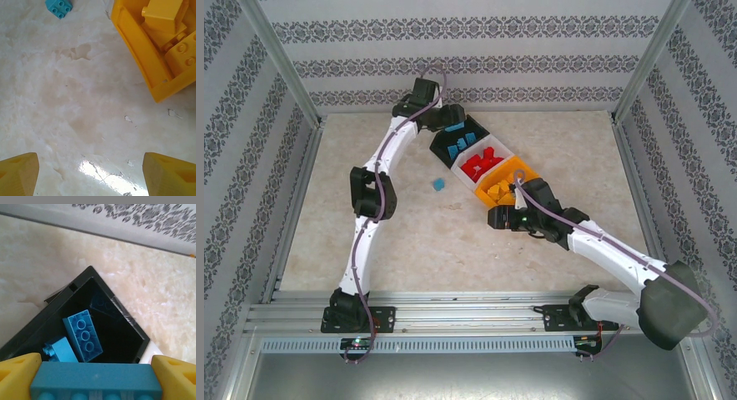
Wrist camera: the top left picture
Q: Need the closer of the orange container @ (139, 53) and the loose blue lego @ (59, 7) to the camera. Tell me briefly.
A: The orange container.
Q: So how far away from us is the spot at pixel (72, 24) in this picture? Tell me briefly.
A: The depth is 0.272 m.
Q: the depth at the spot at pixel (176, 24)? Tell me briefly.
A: 0.155 m or so.
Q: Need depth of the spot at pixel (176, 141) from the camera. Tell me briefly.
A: Depth: 0.177 m.
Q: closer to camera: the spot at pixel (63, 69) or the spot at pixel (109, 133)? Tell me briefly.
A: The closer one is the spot at pixel (109, 133).
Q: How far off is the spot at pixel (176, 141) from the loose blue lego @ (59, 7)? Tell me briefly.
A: It's about 0.264 m.
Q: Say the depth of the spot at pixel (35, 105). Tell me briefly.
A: The camera is 0.292 m from the spot at pixel (35, 105).
